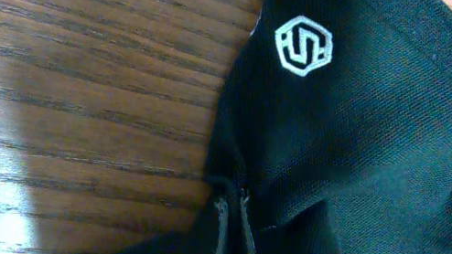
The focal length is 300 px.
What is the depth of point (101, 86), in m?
0.084
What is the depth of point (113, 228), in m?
0.091
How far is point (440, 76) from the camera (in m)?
0.114
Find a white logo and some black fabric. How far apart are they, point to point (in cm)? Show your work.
White logo: pixel (302, 37), depth ~ 10.1 cm
Black fabric: pixel (367, 147), depth ~ 10.6 cm
Gap in the image plane ~ 4.6 cm
Depth gap = 10.6 - 10.1 = 0.5 cm
Total distance = sqrt(gap in the image plane**2 + depth gap**2) = sqrt(4.6**2 + 0.5**2) = 4.6 cm
